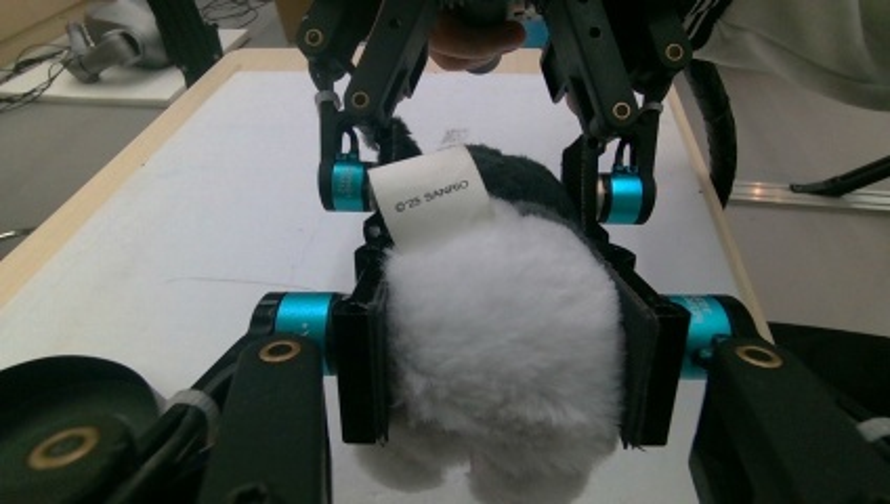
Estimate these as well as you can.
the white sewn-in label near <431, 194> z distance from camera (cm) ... 9.0
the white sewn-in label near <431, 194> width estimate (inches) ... 0.8
